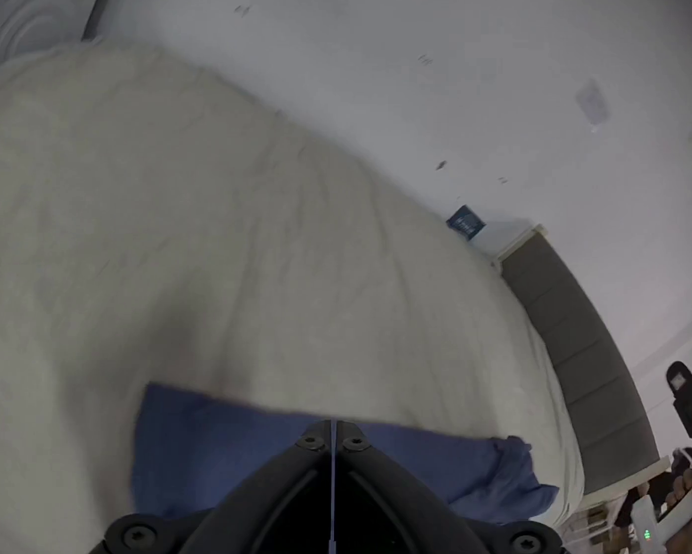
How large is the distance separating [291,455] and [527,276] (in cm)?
133.3

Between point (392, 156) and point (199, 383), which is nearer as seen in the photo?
point (199, 383)

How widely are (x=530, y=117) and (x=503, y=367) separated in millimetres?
1022

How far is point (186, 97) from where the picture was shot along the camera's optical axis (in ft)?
1.710

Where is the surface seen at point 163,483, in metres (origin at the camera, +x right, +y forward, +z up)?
(-0.125, 0.130, -0.139)

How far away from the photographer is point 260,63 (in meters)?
0.797

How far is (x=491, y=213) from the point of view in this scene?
1220 millimetres

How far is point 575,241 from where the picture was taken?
129.7cm

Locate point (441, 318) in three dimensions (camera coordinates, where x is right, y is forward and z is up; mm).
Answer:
(189, 532, -81)

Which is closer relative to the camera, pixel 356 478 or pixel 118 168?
pixel 356 478

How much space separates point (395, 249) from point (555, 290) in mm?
844

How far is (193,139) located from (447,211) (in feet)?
3.565

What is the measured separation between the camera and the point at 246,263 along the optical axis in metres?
0.315

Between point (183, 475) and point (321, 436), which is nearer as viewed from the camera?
point (321, 436)

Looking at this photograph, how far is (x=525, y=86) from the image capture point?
82.3cm

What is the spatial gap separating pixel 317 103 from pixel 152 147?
748 mm

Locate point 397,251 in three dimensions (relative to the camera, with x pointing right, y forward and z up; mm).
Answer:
(111, 604, 56)

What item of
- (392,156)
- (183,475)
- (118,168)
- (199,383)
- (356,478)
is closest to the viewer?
(356,478)

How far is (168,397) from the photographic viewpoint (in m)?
0.174

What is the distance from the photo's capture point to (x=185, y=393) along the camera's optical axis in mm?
185

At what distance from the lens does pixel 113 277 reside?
7.85 inches

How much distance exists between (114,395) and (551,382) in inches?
42.24

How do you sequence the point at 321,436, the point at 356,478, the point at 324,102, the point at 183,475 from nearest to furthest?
the point at 356,478 < the point at 321,436 < the point at 183,475 < the point at 324,102
